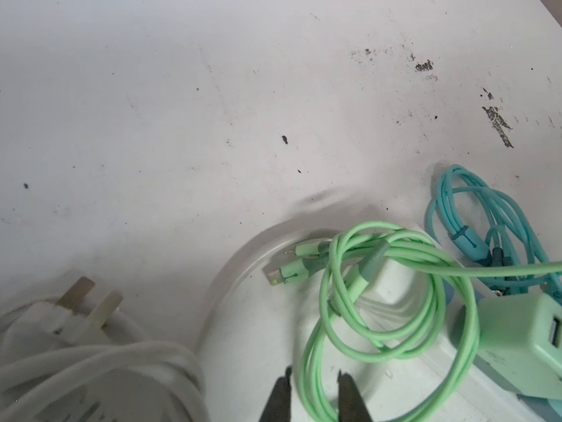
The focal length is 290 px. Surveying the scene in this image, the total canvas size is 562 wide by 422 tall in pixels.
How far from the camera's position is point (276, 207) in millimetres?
181

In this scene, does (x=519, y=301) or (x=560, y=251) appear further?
(x=560, y=251)

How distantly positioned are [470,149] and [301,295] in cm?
20.3

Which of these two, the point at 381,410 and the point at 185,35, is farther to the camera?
the point at 185,35

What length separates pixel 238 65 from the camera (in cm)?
21.8

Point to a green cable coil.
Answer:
(394, 291)

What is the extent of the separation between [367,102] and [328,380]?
19.4cm

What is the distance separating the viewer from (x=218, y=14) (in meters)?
0.233

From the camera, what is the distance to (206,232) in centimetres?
16.6

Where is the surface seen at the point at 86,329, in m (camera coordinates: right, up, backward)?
(-0.071, -0.041, -0.116)

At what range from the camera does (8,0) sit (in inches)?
7.65

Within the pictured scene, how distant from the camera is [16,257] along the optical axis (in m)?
0.143

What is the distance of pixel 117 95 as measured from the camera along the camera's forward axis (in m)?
0.186

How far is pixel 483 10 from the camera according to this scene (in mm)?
354

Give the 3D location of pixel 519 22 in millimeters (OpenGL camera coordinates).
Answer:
(325, 239, -370)

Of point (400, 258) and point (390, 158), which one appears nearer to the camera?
point (400, 258)

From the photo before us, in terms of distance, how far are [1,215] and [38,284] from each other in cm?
3.5

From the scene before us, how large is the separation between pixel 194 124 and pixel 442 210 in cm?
17.9
